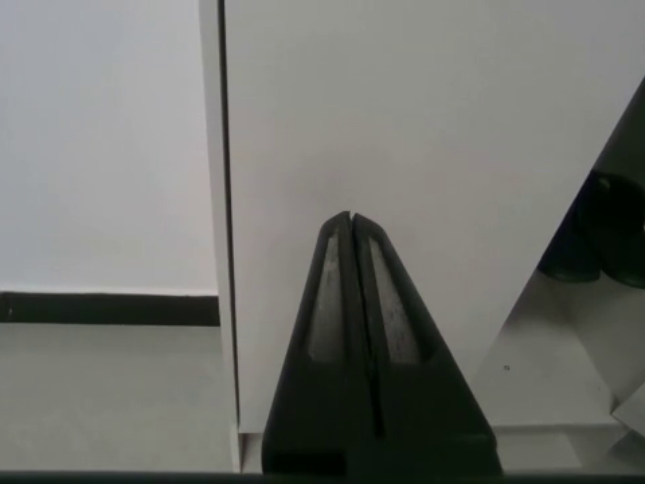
<question>At what distance from the camera does the spot at pixel <296, 140> appear?</question>
<answer>about 254 millimeters</answer>
<question>Does the gap between the lens and the spot at pixel <593, 139> exceed 500 millimeters? (Y/N)</question>
<answer>N</answer>
<question>If I'm looking through this camera, how far away is the spot at pixel <505, 88>?</question>
<answer>about 251 millimeters</answer>
<question>What's nearer the camera in this picture, the spot at pixel <82, 381> or the spot at pixel <536, 66>?</question>
<answer>the spot at pixel <536, 66></answer>
<question>Tell me if the spot at pixel <105, 432> is nearer to the camera than 400 millimeters. (Y/N)</question>
<answer>N</answer>
